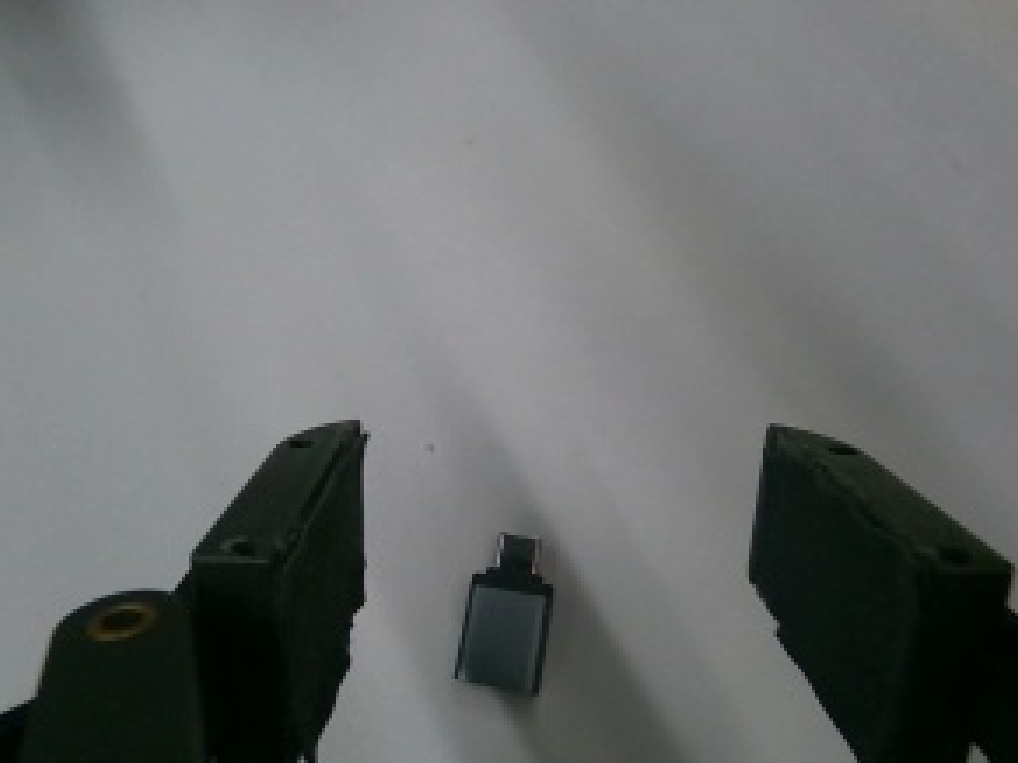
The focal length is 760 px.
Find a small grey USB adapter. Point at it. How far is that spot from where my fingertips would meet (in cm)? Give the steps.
Where the fingertips would meet: pixel (544, 478), depth ≈ 11.2 cm
Small grey USB adapter: pixel (505, 614), depth ≈ 12.9 cm
Ahead = object depth − fingertip depth = 12.9 − 11.2 = 1.7 cm
Right of the fingertips ≈ -0.5 cm
Down from the fingertips ≈ 2.4 cm
Straight-line distance = √(ahead² + right² + down²) = √(1.7² + (-0.5)² + 2.4²) = 3.0 cm
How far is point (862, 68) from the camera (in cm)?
16.9
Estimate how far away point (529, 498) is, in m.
0.143
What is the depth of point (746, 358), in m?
0.148
